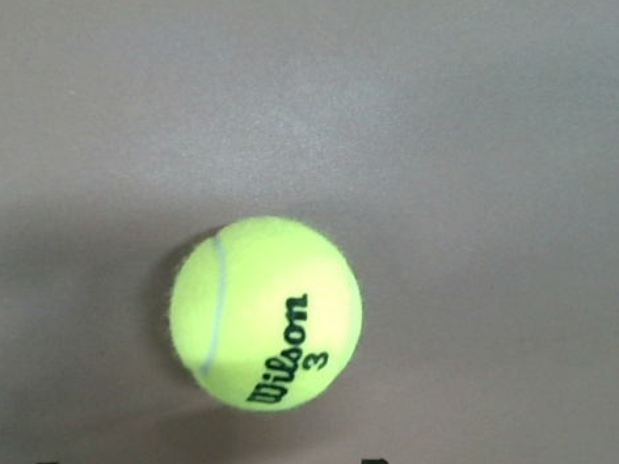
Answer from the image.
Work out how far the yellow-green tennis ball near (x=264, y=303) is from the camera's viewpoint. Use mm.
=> Looks like 154 mm.
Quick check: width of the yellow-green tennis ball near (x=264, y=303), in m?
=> Around 0.065 m across.
